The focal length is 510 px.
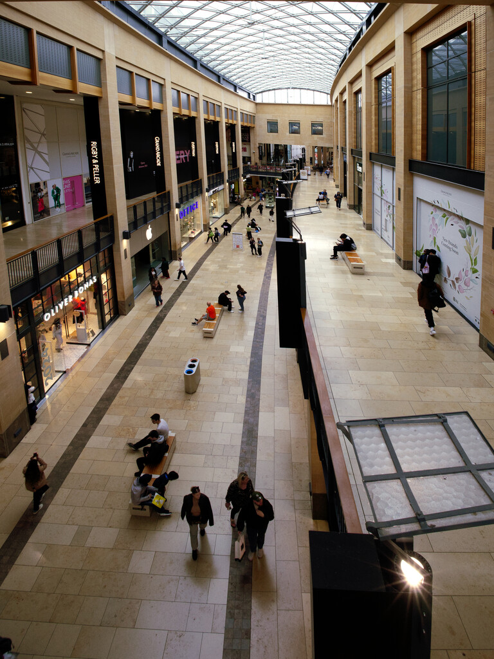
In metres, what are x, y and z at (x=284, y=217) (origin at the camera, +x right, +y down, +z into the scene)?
(1.13, -3.35, 15.29)

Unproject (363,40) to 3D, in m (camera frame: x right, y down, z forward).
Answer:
(6.33, -15.69, 27.67)

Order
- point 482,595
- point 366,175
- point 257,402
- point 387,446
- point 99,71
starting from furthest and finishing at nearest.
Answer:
point 366,175, point 99,71, point 257,402, point 482,595, point 387,446

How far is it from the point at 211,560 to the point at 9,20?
1377 cm

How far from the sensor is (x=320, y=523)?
9008 millimetres

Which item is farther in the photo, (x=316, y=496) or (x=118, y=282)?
(x=118, y=282)

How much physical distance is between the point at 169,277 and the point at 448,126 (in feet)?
51.1

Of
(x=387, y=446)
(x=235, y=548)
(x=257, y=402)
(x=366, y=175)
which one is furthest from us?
(x=366, y=175)

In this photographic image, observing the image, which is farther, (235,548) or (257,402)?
(257,402)

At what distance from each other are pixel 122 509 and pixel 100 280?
11.7 m

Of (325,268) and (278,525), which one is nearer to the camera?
(278,525)

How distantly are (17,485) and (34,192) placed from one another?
46.8ft

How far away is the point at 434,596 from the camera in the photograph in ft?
19.5

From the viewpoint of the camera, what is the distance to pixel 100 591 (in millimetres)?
7922

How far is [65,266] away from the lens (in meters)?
15.8

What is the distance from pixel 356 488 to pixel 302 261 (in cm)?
523

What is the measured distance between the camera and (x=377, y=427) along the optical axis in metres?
4.80

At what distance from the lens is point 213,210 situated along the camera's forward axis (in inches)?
1896

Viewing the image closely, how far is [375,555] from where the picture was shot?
3.00 m

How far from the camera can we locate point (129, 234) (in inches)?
850

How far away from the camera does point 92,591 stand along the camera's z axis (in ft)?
26.0

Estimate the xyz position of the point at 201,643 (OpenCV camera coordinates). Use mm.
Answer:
(-629, 4298, 6977)

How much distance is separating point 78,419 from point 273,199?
50.1 meters
